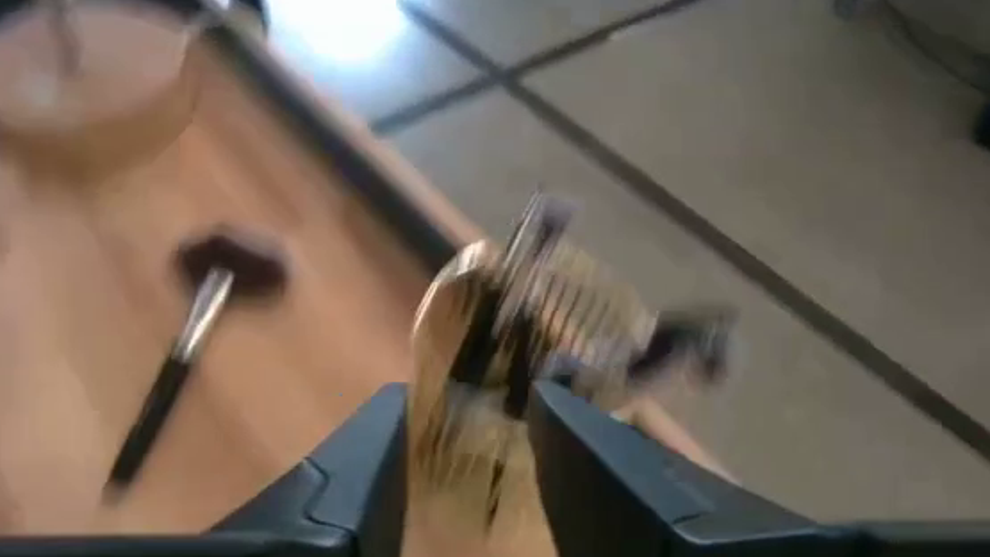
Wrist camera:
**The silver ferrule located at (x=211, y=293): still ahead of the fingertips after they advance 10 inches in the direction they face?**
nope

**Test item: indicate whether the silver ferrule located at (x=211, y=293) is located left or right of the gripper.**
left

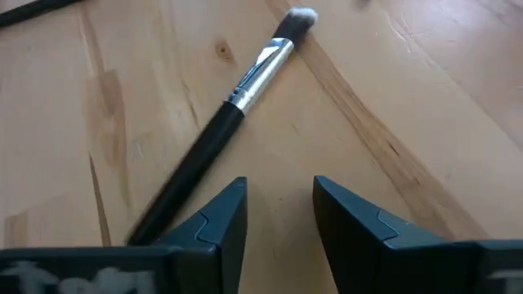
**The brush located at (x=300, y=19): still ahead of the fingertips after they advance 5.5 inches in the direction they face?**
nope

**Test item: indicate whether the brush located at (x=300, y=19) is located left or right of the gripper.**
right

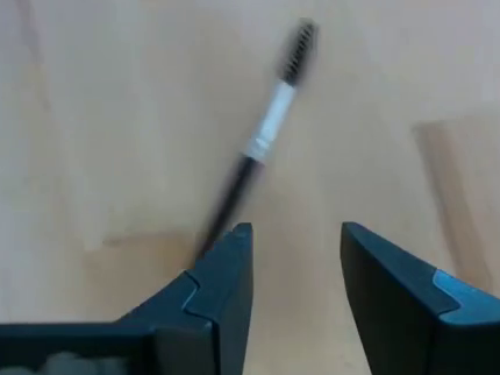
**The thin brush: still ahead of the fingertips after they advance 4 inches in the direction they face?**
nope

